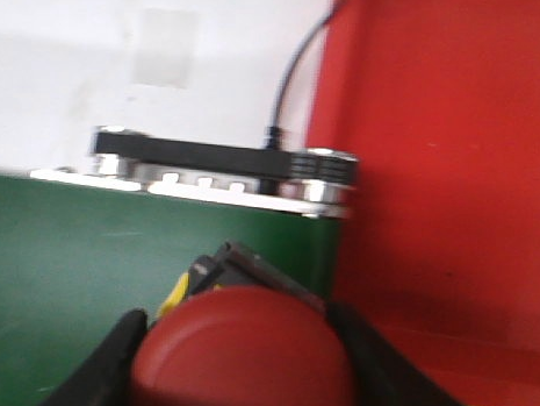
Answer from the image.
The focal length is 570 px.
Operator: What's the camera depth reading for pixel <155, 112>? Reply in plain English.
Robot: Pixel <155, 112> appears at a camera distance of 288 millimetres.
Operator: Tell me the distance from the viewpoint to pixel <391, 192>. Reply in plain English.
Robot: Pixel <391, 192> lies at roughly 282 millimetres from the camera.
Operator: Please tell me the depth of pixel <45, 321> as seen from the camera. Reply in plain English.
Robot: In this image, the depth of pixel <45, 321> is roughly 216 millimetres.
Operator: How far from pixel <148, 11> is pixel <408, 150>? Reply in plain English.
Robot: Taking depth into account, pixel <408, 150> and pixel <148, 11> are 150 millimetres apart.
Operator: Please tell me the depth of pixel <408, 150> as seen from the camera. Reply in plain English.
Robot: The estimated depth of pixel <408, 150> from the camera is 284 millimetres.
